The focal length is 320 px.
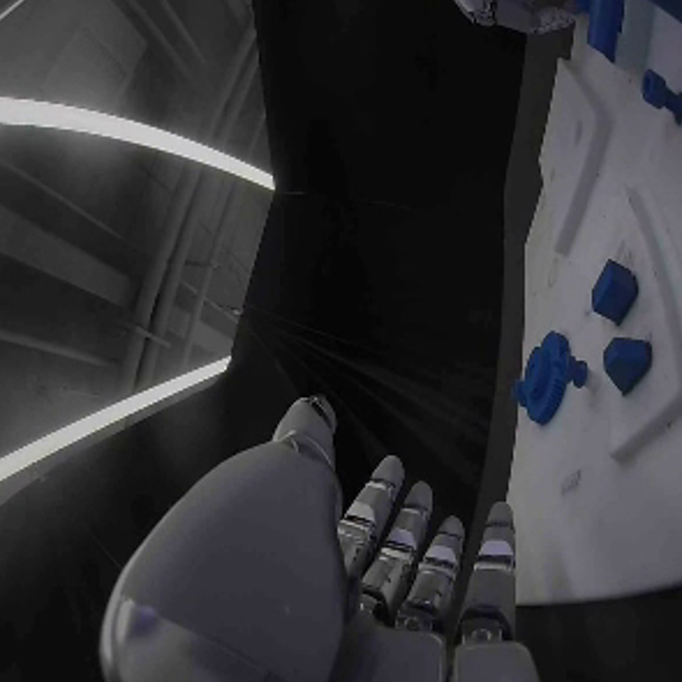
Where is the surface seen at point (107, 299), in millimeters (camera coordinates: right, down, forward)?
(-1676, -317, 1881)

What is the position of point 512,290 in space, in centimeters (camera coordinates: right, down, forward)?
(24.8, -6.6, 43.0)

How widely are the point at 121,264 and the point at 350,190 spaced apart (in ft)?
5.666

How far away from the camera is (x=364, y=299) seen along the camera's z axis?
136.2 cm

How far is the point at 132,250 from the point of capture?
202.4cm

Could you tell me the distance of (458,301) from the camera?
1224mm

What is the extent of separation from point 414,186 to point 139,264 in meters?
1.977

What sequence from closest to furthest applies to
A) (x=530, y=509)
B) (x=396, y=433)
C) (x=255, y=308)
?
(x=530, y=509)
(x=396, y=433)
(x=255, y=308)

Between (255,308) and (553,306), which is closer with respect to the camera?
(553,306)

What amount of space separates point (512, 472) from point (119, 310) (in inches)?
99.77

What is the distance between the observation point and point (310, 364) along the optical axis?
1.350 meters

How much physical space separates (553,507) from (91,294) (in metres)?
2.480

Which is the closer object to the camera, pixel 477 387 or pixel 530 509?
pixel 530 509

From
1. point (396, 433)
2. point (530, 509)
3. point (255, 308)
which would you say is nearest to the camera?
point (530, 509)

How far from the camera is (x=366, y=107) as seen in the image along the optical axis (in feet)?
3.876

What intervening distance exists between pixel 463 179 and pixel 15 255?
2.333m

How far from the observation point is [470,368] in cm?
117.2

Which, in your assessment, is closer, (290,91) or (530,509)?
(530,509)

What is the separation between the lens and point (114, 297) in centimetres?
191.0

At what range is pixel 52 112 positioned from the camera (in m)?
0.829

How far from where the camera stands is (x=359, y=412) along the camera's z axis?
1.208m

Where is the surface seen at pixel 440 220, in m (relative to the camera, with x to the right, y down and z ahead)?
(0.421, -0.408, 1.290)

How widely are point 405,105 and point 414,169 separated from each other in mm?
216
